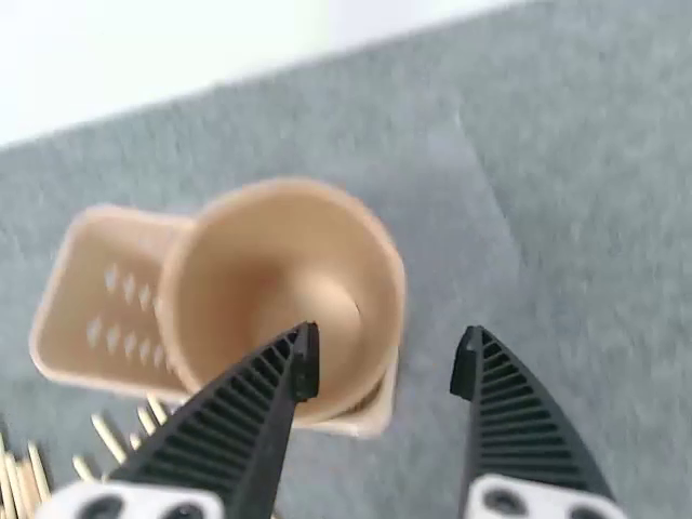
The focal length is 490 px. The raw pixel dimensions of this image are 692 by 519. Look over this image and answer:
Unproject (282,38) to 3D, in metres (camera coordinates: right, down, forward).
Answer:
(-0.064, -0.194, 0.427)

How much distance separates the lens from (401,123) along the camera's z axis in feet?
1.39

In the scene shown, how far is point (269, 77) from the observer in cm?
45.1

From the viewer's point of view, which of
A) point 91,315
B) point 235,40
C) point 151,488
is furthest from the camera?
point 235,40

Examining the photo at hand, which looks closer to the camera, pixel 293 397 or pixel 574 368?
pixel 293 397

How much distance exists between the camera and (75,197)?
41.3 centimetres

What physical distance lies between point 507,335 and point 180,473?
0.982ft

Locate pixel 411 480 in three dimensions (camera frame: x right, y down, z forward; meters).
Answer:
(0.035, 0.142, 0.315)

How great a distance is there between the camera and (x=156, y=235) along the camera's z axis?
24.3 centimetres

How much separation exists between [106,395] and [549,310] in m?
0.32

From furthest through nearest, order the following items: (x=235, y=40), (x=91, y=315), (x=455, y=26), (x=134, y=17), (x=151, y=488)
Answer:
(x=455, y=26), (x=235, y=40), (x=134, y=17), (x=91, y=315), (x=151, y=488)

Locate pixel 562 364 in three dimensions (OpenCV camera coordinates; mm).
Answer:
(142, 72, 336)

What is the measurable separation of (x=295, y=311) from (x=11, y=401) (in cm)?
25.9

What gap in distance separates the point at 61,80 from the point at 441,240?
0.34m

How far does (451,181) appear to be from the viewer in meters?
0.40

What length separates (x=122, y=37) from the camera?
1.257ft

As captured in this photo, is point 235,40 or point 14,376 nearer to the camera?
point 14,376

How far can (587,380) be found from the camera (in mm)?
332

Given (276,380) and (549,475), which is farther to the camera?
(276,380)

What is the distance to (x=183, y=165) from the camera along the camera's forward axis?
0.42 m

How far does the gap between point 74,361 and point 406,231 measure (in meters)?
0.24

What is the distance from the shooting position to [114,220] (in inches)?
9.11

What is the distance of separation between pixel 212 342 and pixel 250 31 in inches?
12.50
